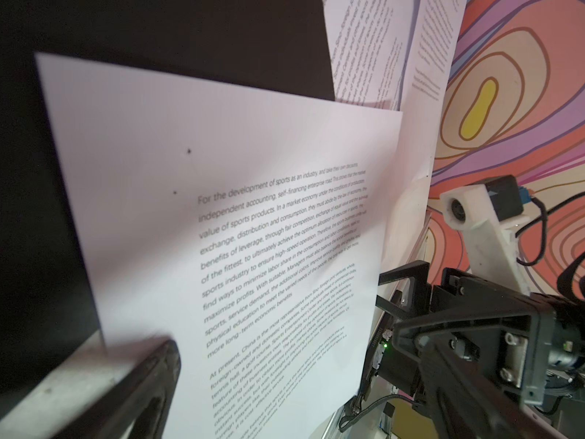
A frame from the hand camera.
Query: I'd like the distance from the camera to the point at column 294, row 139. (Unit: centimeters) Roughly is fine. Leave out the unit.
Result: 12
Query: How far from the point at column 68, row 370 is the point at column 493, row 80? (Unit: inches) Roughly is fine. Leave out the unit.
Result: 21
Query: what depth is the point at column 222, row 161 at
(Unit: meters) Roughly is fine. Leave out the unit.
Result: 0.09
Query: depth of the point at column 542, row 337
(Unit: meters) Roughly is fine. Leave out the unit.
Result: 0.15
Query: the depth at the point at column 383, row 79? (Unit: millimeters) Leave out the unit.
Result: 185
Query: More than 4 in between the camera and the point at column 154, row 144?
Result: nope
